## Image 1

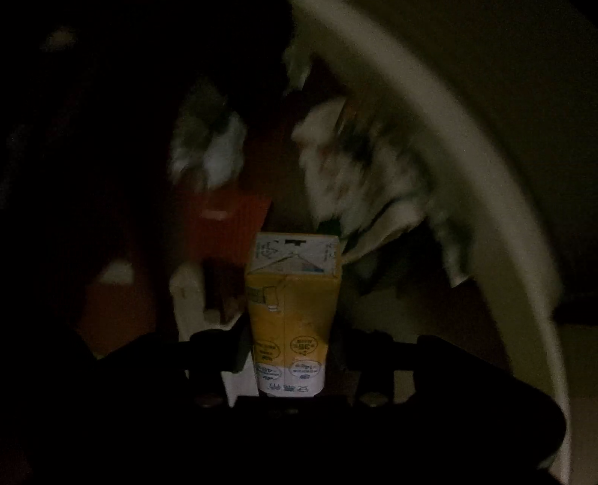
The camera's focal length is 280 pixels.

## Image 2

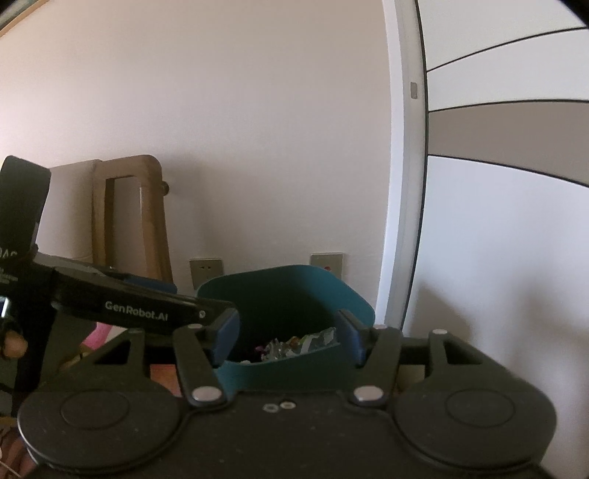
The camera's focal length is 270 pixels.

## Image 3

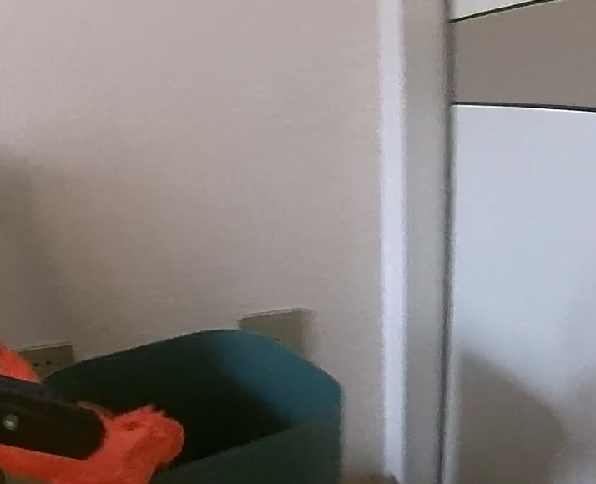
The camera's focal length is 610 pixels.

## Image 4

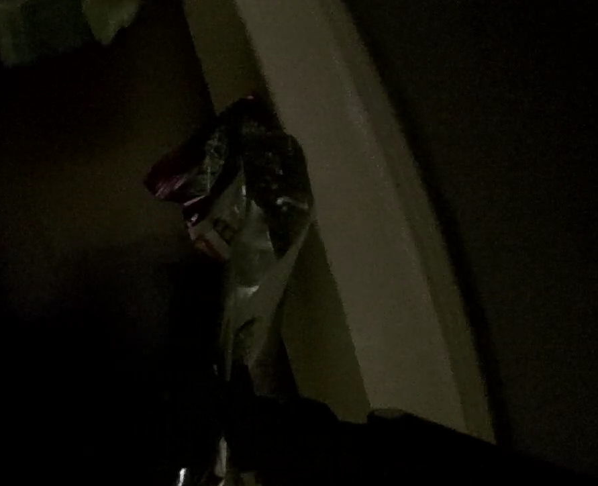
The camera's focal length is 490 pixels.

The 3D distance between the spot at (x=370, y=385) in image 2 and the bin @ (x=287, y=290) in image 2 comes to 47.4 cm.
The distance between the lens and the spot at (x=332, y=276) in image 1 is 9.9 cm.
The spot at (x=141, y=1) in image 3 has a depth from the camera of 64.6 cm.
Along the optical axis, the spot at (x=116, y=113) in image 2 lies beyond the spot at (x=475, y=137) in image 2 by 12.5 cm.
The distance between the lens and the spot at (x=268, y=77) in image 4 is 22.1 cm.
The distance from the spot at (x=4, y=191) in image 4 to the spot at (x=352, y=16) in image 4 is 21.2 cm.
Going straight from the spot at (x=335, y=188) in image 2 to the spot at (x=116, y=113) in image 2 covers 55.7 cm.
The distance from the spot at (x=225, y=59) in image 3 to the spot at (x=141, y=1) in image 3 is 11.9 cm.
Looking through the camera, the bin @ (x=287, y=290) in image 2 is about 53.3 cm away.
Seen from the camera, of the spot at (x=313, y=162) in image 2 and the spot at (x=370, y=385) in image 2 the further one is the spot at (x=313, y=162) in image 2.
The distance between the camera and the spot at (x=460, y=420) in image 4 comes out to 19.8 cm.
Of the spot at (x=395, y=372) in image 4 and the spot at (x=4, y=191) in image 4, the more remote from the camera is the spot at (x=4, y=191) in image 4.
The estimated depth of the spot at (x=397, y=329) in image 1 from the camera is 27.6 cm.
